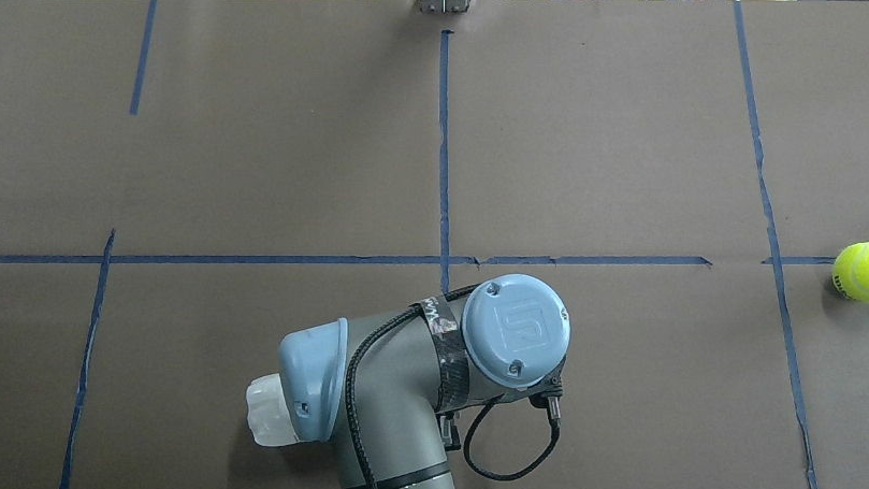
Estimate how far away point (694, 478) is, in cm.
80.8
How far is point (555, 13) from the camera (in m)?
1.030
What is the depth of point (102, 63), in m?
0.992
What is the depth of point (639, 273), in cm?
89.3
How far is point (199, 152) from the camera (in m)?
0.946
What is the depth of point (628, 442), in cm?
82.1
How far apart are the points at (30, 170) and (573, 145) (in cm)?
68.0
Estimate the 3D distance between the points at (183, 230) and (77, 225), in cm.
13.1
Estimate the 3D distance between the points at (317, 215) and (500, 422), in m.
0.344
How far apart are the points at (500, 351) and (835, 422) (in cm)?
51.7
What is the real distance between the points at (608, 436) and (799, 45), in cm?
61.8
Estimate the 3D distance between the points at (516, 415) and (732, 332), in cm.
27.1
